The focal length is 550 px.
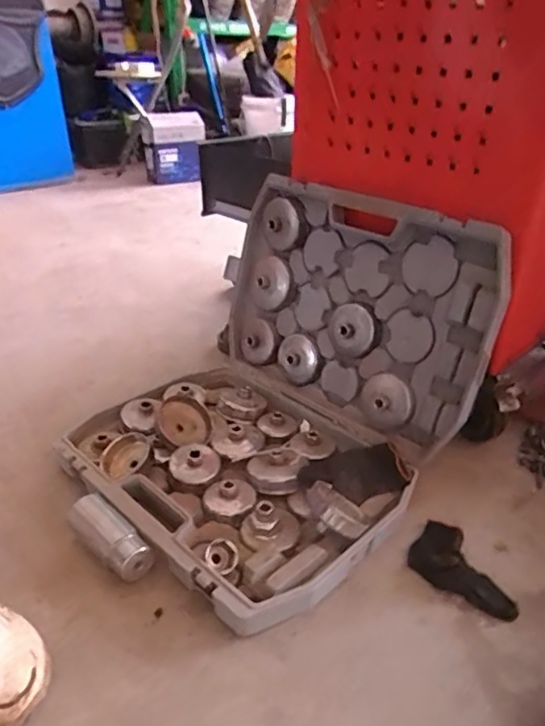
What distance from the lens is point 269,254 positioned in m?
1.016

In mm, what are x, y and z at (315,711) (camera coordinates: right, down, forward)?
(45, 364, 558)

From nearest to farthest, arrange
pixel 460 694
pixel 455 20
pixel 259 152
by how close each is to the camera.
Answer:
1. pixel 460 694
2. pixel 455 20
3. pixel 259 152

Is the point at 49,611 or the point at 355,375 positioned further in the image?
the point at 355,375

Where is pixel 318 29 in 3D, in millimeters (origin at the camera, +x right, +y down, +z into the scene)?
(70, -502, 860)

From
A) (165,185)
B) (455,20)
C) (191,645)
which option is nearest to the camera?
(191,645)

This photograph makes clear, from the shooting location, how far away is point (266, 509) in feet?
2.361

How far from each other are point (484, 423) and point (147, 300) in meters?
0.908

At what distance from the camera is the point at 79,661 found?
2.024 feet

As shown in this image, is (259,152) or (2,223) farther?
(2,223)

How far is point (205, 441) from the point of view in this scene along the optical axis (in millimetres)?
900

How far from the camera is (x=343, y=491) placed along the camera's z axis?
782 millimetres

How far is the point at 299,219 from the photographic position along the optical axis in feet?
3.202

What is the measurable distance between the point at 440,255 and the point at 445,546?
41.2cm

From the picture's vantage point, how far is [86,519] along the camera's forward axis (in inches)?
29.43

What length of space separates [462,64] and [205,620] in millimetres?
775

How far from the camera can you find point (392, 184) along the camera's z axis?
0.856 metres

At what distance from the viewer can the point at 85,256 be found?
71.42 inches

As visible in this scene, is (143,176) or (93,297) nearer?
(93,297)

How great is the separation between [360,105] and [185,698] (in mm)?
827

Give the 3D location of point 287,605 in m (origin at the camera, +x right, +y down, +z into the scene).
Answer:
(0.017, 0.281, 0.629)

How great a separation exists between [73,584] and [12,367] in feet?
2.092

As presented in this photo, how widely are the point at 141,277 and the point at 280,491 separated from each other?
1.037 metres
